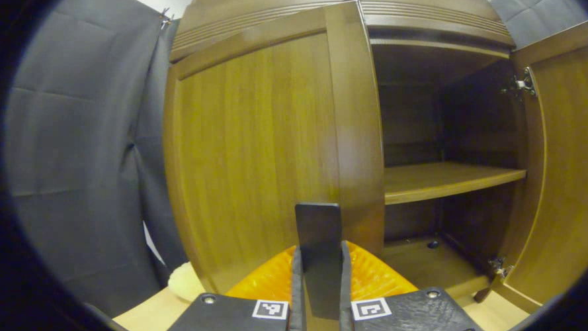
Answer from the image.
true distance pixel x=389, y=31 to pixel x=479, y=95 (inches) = 12.3
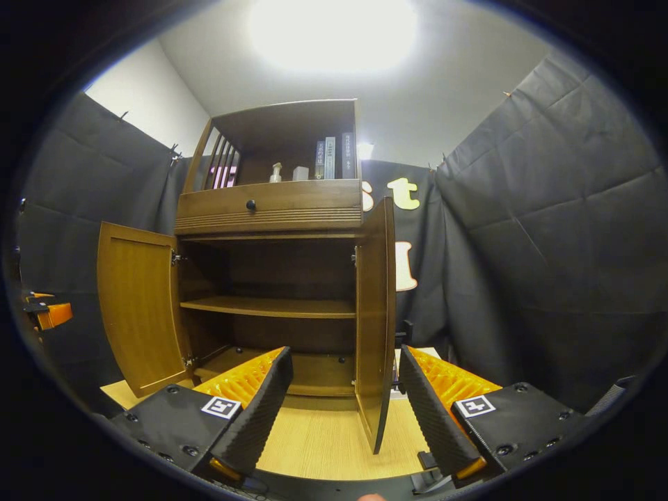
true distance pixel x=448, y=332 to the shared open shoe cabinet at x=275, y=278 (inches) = 38.4
